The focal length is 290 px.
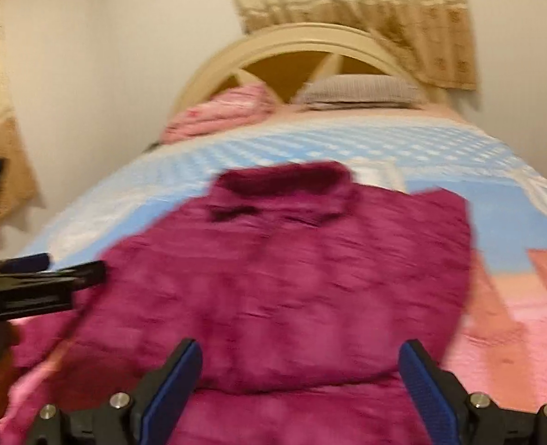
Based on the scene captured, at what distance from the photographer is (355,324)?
0.211 m

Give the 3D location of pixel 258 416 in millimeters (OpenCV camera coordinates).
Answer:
(-13, 127, 157)

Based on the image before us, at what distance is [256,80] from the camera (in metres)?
1.638

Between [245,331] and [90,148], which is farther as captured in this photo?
[90,148]

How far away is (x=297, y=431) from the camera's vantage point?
142 millimetres

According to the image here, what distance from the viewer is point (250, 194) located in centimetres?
45.4

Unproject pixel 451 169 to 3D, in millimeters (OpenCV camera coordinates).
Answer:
(361, -122, 498)

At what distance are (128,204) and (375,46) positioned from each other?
1504 millimetres

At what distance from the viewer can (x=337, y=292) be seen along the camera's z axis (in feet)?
0.810

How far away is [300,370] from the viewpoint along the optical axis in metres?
0.185

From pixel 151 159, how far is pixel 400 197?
42.89 inches

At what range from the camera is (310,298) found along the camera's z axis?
250mm

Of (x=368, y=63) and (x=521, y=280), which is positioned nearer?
(x=521, y=280)

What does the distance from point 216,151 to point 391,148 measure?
56.0 centimetres

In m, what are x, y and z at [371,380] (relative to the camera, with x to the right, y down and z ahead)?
(0.067, 0.108, 0.166)

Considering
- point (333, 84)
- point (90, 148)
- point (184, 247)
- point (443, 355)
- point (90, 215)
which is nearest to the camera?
point (443, 355)

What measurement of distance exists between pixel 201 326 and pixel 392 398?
17.4 cm

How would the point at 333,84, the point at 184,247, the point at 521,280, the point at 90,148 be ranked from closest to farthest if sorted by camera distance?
1. the point at 521,280
2. the point at 184,247
3. the point at 333,84
4. the point at 90,148

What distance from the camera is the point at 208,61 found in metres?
1.645

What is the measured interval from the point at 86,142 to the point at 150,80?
0.660 m

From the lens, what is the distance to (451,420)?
52 mm

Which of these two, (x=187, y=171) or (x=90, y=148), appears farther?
(x=90, y=148)

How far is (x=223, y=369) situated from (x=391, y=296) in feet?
0.506
